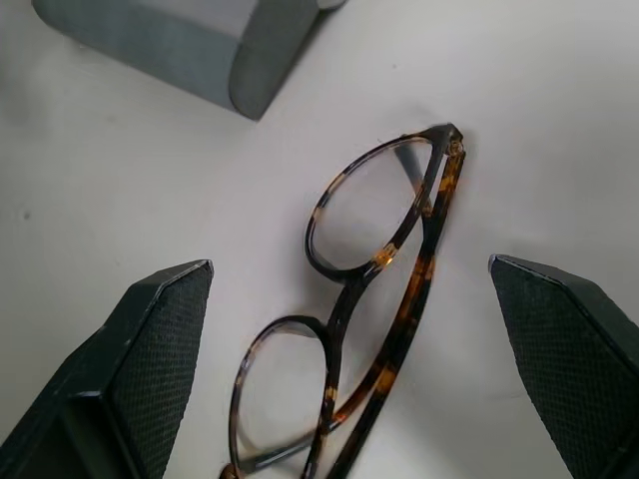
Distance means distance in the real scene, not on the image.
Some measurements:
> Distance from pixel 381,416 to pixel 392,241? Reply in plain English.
They're about 5.6cm apart.
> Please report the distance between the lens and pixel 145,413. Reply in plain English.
The depth is 6.4cm.
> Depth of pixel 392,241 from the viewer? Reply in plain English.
The depth is 13.4cm.
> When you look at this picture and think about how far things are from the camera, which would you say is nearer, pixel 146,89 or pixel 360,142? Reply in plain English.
That's pixel 360,142.
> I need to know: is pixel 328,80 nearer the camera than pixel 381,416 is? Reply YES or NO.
NO
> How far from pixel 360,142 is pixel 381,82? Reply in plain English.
Estimated: 2.7cm.
